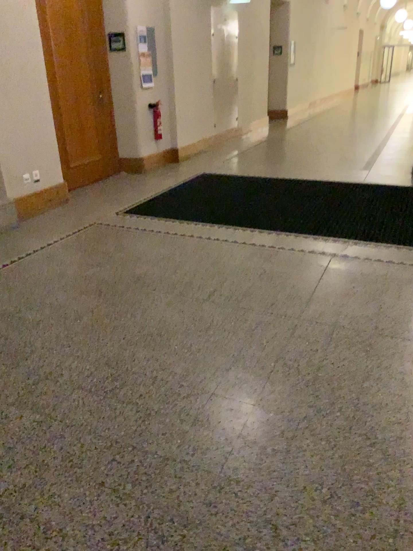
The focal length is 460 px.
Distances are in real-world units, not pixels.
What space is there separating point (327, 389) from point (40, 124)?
391 centimetres

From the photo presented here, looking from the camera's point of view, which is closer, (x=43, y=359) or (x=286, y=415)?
(x=286, y=415)

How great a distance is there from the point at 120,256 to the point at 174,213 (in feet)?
3.56

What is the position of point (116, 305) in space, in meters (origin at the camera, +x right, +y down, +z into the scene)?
(-0.55, 0.22, 2.80)

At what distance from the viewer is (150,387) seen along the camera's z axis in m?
2.09

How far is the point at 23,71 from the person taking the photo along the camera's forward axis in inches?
168

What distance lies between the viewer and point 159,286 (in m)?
3.03

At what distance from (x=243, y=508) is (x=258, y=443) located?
288 millimetres

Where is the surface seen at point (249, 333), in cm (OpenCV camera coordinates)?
(24, 35, 247)

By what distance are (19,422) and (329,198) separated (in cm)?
378

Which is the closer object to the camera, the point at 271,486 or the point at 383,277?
the point at 271,486

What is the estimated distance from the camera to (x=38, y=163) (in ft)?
15.1

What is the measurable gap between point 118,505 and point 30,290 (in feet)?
6.06

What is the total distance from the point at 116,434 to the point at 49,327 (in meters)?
0.99

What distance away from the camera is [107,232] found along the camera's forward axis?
4031 mm

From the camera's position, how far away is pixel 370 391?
201 cm

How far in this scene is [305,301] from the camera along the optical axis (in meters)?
2.78

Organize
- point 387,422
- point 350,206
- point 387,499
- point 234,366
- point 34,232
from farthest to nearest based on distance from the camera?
1. point 350,206
2. point 34,232
3. point 234,366
4. point 387,422
5. point 387,499

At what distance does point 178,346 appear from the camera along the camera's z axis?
7.83 feet

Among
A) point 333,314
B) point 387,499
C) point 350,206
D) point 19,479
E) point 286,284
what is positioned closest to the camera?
point 387,499

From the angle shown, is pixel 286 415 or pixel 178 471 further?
pixel 286 415

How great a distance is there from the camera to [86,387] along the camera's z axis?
6.86ft

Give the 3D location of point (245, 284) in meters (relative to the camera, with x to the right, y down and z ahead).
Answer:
(0.26, 0.10, 3.02)
